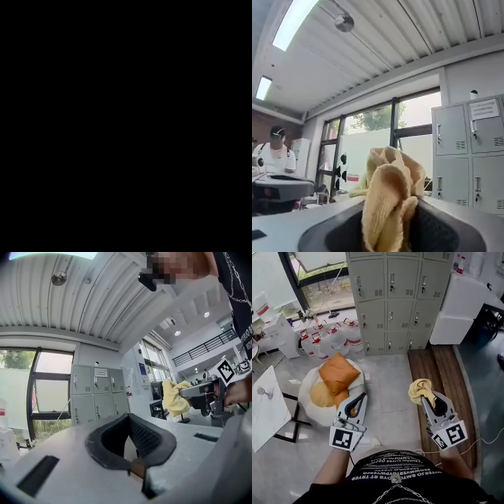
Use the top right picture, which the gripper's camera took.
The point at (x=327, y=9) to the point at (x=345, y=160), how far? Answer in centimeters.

roughly 291.1 cm

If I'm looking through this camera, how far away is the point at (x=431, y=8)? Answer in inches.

Roughly 46.7 in from the viewpoint.

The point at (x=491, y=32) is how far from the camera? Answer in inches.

Around 47.7 in.

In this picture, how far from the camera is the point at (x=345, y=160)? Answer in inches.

It's about 125.6 in away.

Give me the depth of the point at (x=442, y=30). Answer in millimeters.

It's roughly 1424 mm from the lens.

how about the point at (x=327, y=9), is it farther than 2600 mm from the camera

No.

